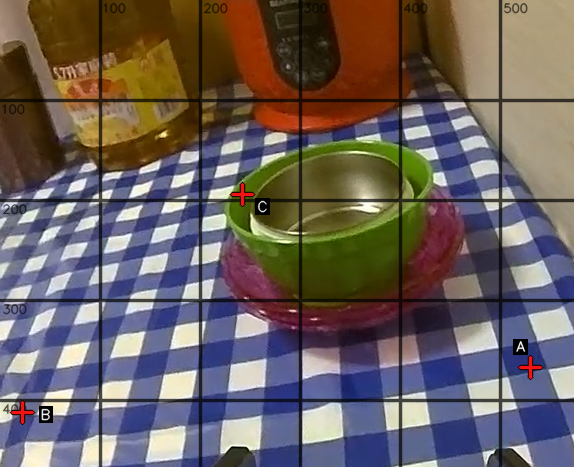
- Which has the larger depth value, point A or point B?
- point B
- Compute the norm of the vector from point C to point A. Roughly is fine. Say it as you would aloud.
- ten inches
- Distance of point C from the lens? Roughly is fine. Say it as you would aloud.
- nineteen inches
